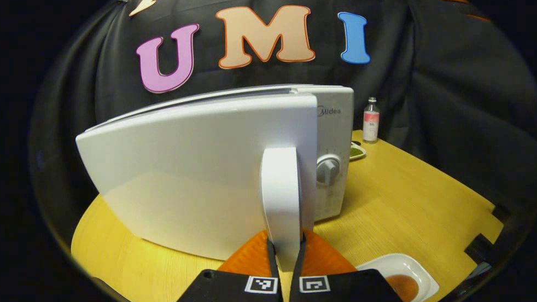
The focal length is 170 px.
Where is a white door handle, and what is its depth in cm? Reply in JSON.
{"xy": [279, 199], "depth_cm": 9.0}
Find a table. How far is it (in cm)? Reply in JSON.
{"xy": [404, 199], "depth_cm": 30.5}
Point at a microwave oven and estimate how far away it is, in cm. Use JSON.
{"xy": [334, 156], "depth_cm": 21.1}
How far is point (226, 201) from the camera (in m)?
0.125
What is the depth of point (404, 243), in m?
0.204
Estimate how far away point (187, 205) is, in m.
0.128
